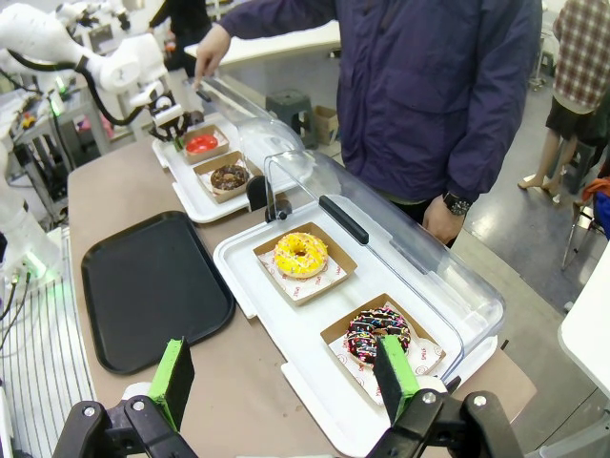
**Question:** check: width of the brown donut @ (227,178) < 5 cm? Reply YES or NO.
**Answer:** NO.

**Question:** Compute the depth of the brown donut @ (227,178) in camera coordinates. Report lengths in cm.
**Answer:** 77.5

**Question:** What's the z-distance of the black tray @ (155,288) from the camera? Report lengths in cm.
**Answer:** 59.9

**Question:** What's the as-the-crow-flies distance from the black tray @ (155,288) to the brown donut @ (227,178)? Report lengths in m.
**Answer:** 0.306

